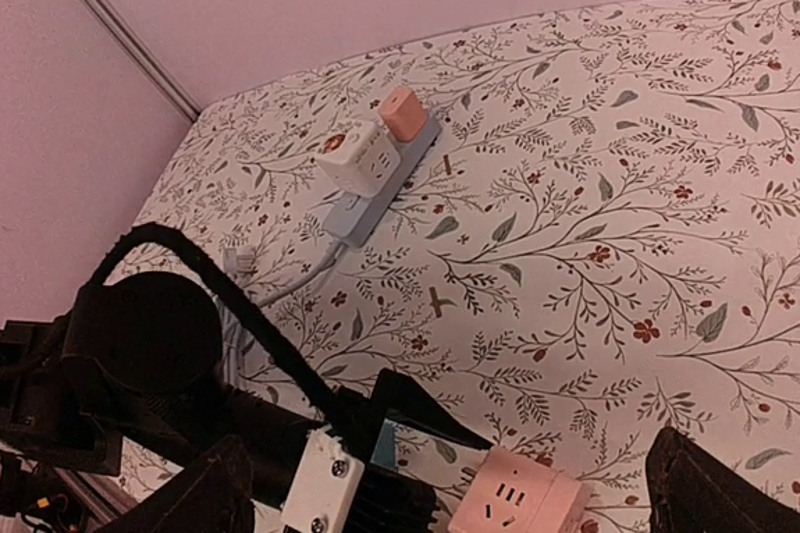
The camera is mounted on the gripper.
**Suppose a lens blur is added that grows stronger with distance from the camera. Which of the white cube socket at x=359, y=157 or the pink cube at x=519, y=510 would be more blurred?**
The white cube socket

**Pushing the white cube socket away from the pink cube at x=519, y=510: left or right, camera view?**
Left

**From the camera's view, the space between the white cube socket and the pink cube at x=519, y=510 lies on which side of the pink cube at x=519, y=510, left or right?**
Left

